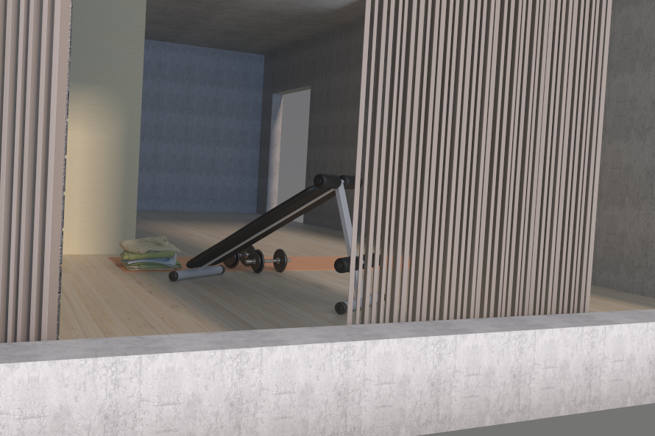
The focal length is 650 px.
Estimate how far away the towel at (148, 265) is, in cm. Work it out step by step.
Opposite edges: (125, 267), (181, 265)
True size ≈ 41.5 cm
Size in pixels = √((181 − 125)² + (267 − 265)²) = 56 px
Depth = focal length × true size ÷ size in pixels = 650 × 41.5 ÷ 56 = 481.7 cm
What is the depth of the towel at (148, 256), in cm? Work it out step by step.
Opposite edges: (120, 255), (175, 254)
True size ≈ 39.5 cm
Size in pixels = √((175 − 120)² + (255 − 254)²) = 55 px
Depth = focal length × true size ÷ size in pixels = 650 × 39.5 ÷ 55 = 466.8 cm
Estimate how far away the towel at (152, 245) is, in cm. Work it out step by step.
Opposite edges: (120, 246), (173, 245)
True size ≈ 38.4 cm
Size in pixels = √((173 − 120)² + (246 − 245)²) = 53 px
Depth = focal length × true size ÷ size in pixels = 650 × 38.4 ÷ 53 = 470.9 cm
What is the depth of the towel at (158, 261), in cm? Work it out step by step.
Opposite edges: (124, 263), (176, 256)
True size ≈ 38.7 cm
Size in pixels = √((176 − 124)² + (263 − 256)²) = 52 px
Depth = focal length × true size ÷ size in pixels = 650 × 38.7 ÷ 52 = 483.8 cm
